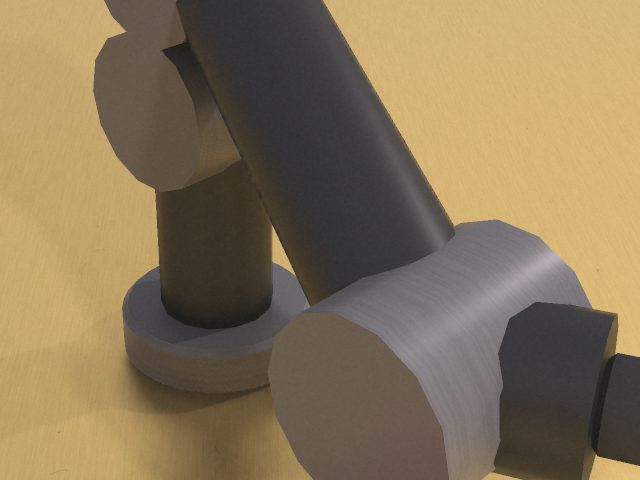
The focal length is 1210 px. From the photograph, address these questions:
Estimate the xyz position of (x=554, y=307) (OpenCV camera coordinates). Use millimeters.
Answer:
(95, 27, 491)

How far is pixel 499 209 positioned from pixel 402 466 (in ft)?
1.827

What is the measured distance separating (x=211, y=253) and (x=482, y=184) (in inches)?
14.13

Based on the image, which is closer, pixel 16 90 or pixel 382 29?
pixel 16 90

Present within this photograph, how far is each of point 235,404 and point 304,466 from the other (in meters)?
0.258

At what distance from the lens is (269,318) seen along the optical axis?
0.796 m

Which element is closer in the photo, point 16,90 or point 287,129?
point 287,129

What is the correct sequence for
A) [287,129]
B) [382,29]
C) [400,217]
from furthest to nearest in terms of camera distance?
[382,29], [287,129], [400,217]

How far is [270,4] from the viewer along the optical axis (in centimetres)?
60.4

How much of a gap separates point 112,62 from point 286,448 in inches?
9.97

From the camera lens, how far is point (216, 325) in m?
0.783

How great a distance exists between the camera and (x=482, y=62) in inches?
50.65

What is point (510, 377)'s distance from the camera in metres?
0.472

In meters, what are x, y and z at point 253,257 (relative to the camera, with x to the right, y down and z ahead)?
(-0.042, 0.011, 0.770)

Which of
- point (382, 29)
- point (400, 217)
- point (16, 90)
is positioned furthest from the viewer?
point (382, 29)

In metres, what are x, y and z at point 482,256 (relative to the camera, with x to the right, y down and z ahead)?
(0.068, 0.007, 0.506)

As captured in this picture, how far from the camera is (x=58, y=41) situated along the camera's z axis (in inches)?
51.81

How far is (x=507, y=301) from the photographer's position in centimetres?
48.9

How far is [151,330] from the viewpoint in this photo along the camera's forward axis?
78.2cm

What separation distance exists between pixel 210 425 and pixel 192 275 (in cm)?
9.5

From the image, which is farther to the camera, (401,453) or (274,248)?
(274,248)

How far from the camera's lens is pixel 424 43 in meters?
1.332

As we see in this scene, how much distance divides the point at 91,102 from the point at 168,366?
473 millimetres
